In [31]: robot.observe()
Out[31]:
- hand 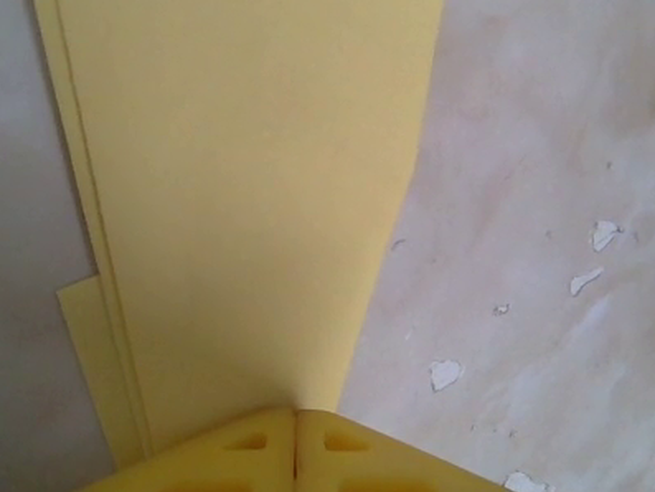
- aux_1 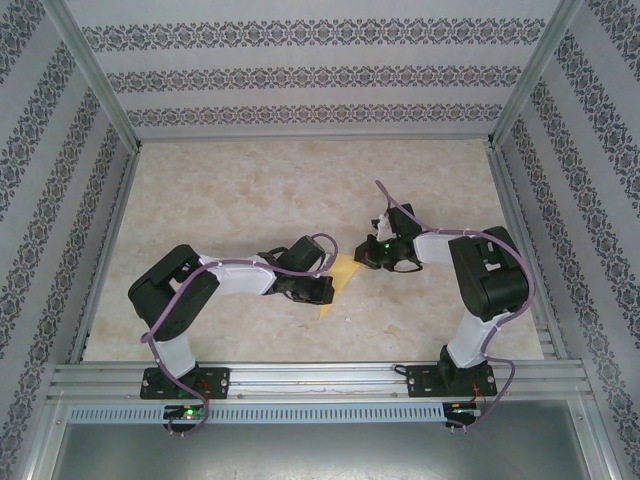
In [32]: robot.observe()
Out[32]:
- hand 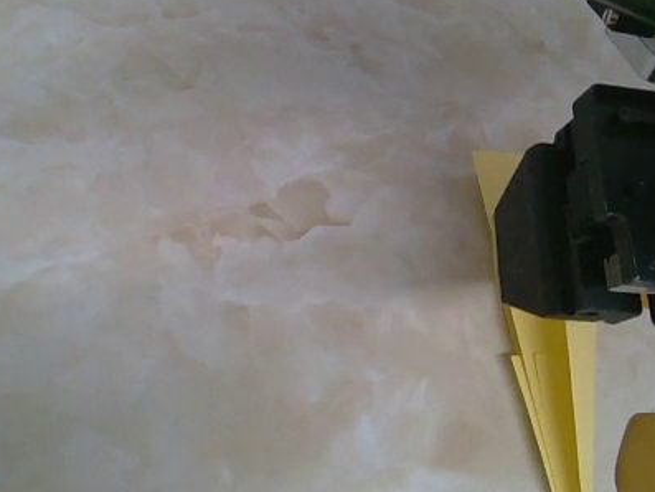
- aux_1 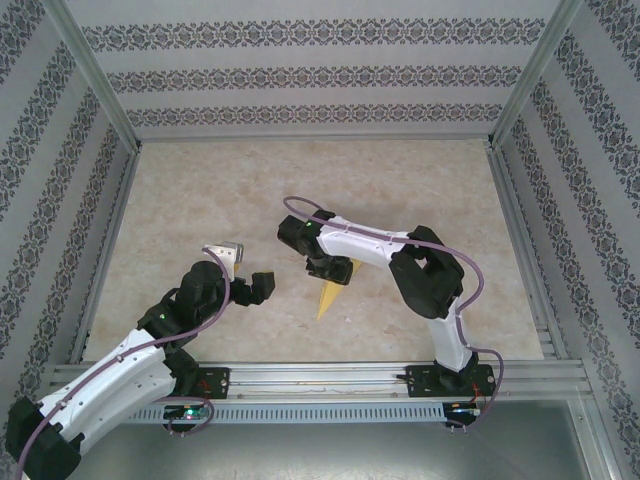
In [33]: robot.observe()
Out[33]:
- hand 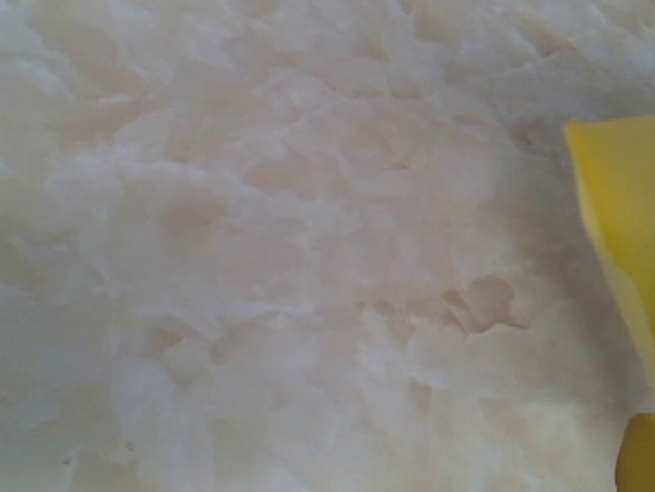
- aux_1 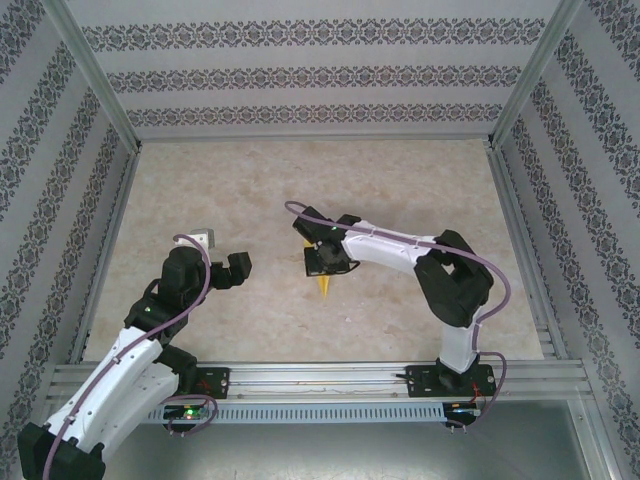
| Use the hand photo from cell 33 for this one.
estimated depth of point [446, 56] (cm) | 36.9 |
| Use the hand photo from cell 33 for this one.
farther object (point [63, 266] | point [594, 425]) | point [594, 425] |
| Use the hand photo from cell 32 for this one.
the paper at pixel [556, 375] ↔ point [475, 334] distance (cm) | 3.8 |
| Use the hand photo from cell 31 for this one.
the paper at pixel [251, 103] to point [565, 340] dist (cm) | 8.9 |
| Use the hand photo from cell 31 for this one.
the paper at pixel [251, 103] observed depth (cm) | 7.9 |
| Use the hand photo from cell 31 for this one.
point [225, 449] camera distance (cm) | 7.9 |
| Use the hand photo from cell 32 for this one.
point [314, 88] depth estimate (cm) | 31.8 |
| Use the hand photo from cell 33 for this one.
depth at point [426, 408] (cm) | 27.5 |
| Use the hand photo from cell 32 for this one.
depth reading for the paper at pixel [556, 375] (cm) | 28.7 |
